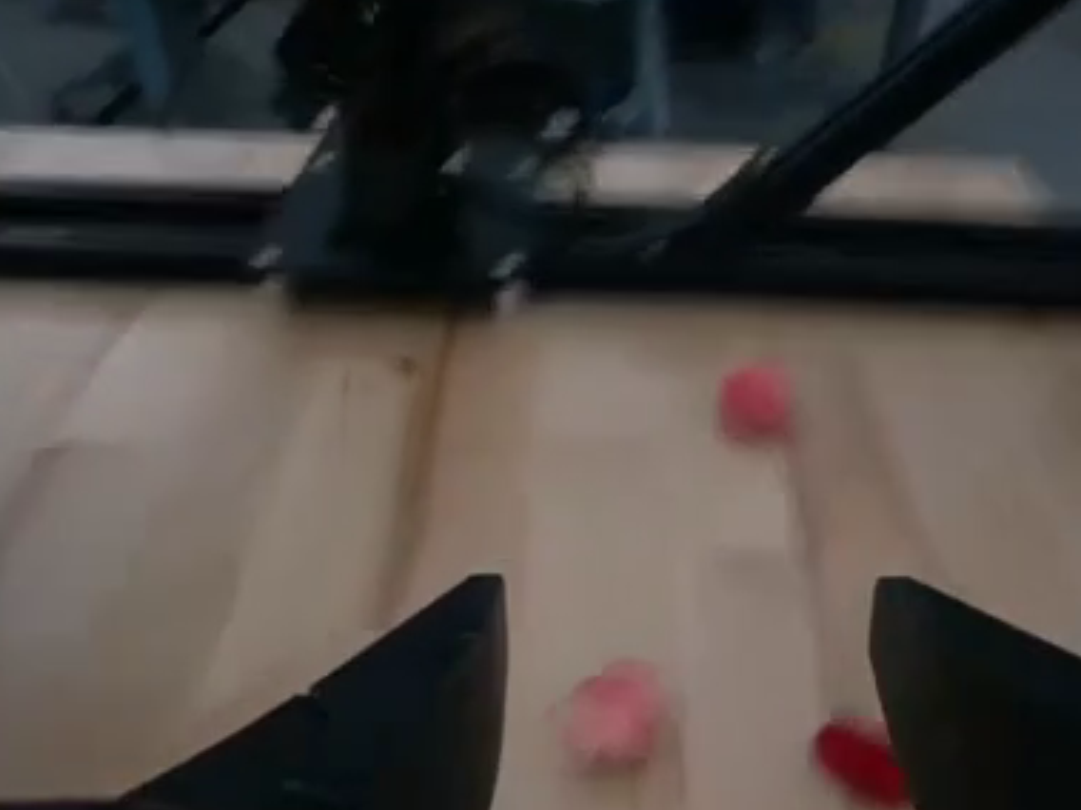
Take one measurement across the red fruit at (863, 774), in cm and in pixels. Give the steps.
Real size: about 2.5 cm
Edges: (838, 719), (877, 805)
Apparent size = sqrt((877 - 838)^2 + (805 - 719)^2) = 94 px
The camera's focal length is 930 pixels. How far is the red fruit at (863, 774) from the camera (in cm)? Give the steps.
Distance = focal length * real size / apparent size = 930 * 2.5 / 94 = 24.7 cm
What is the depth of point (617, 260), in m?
0.454
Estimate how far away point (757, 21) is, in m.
2.930
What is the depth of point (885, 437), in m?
0.382
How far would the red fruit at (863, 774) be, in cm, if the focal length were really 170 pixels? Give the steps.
Distance = focal length * real size / apparent size = 170 * 2.5 / 94 = 4.5 cm
